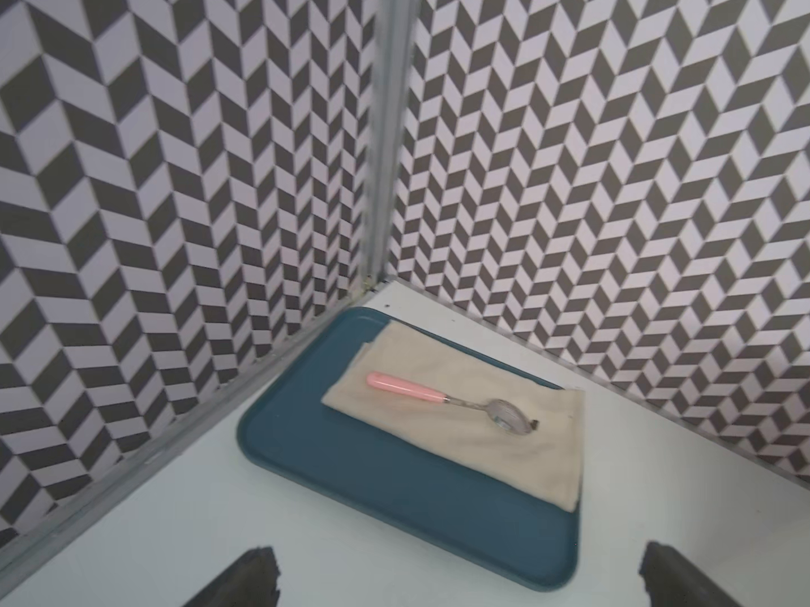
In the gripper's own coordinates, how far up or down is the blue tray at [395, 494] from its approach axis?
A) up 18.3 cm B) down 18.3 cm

B

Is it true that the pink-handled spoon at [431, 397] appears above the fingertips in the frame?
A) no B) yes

B

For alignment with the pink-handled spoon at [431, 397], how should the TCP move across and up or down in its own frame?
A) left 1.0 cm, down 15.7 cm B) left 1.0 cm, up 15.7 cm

A

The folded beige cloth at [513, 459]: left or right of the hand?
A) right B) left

A

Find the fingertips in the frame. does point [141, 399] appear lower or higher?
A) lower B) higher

B

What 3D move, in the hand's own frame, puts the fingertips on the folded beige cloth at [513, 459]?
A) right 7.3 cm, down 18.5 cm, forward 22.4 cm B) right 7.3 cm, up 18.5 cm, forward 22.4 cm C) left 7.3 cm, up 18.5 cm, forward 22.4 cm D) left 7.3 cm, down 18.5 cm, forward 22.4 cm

A

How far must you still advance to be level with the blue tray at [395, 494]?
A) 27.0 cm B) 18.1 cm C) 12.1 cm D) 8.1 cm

B

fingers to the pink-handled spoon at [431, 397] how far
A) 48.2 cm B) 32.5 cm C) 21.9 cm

B

